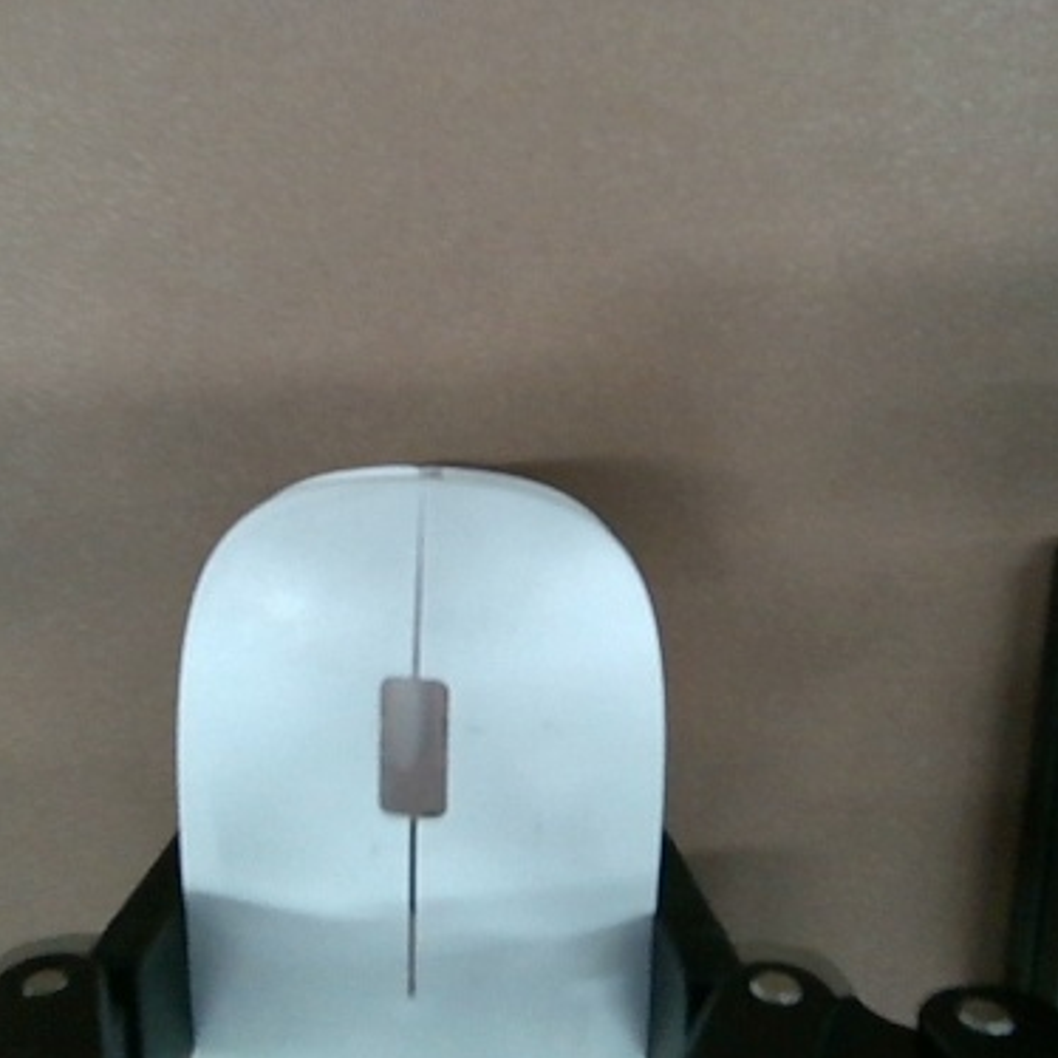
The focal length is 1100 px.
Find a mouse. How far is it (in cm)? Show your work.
Location: (420, 663)
Endpoints: (182, 818), (660, 818)
Apparent size = 660 − 182 = 478 px
True size ≈ 5.5 cm
Depth = focal length × true size ÷ apparent size = 1100 × 5.5 ÷ 478 = 12.7 cm
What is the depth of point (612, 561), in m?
0.121
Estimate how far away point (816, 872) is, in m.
0.151
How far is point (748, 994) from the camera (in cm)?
11.3
